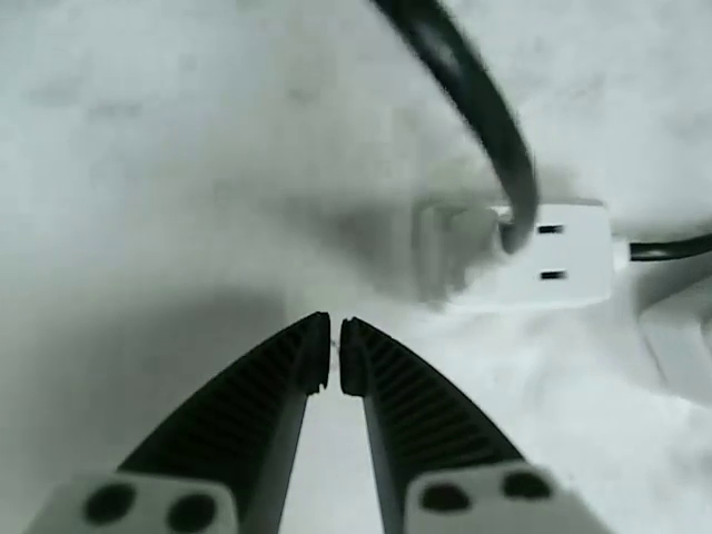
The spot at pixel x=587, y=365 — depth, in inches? 6.0 in from the camera.
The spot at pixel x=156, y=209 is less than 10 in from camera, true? yes
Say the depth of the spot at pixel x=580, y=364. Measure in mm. That's 153 mm.
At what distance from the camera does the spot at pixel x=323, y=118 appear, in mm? 149 mm from the camera.
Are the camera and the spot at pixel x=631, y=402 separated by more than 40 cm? no
